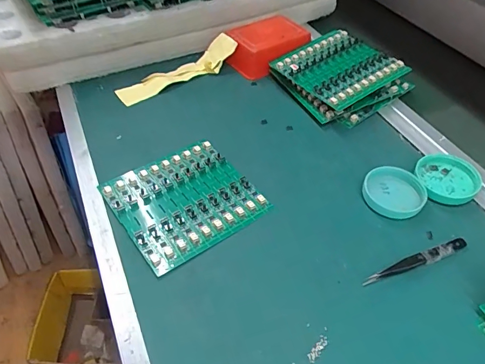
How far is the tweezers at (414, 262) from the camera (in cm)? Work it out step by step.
Edge pixels: (363, 282), (466, 242)
True span parallel to the image plane ≈ 10.4 cm
Span in pixels = √((466 − 363)² + (282 − 242)²) = 110 px
Focal length ≈ 390 px
Distance from the camera = focal length × true span / span in pixels = 390 × 10.4 / 110 = 36.9 cm
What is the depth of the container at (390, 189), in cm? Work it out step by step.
Edge pixels: (361, 193), (427, 193)
True span parallel to the image plane ≈ 7.0 cm
Span in pixels = 427 − 361 = 66 px
Distance from the camera = focal length × true span / span in pixels = 390 × 7.0 / 66 = 41.4 cm
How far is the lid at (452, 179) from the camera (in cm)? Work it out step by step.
Edge pixels: (415, 175), (480, 175)
True span parallel to the image plane ≈ 7.3 cm
Span in pixels = 480 − 415 = 65 px
Distance from the camera = focal length × true span / span in pixels = 390 × 7.3 / 65 = 43.8 cm
